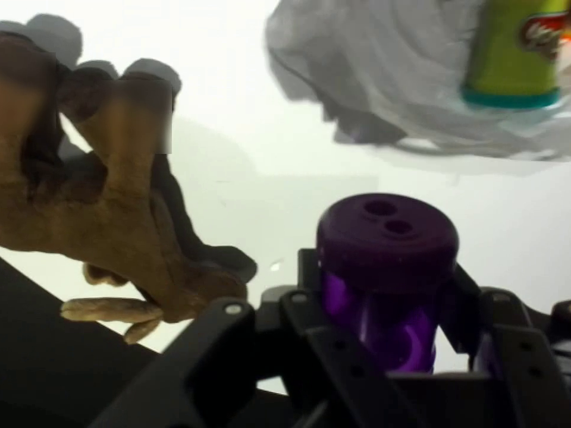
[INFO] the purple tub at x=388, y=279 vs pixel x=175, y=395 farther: the purple tub at x=388, y=279
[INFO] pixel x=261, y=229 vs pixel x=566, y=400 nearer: pixel x=566, y=400
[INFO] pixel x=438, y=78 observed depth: 0.238 m
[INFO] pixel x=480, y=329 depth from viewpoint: 0.112 m
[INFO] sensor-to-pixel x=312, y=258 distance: 0.153 m
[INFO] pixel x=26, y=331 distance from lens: 1.450 m
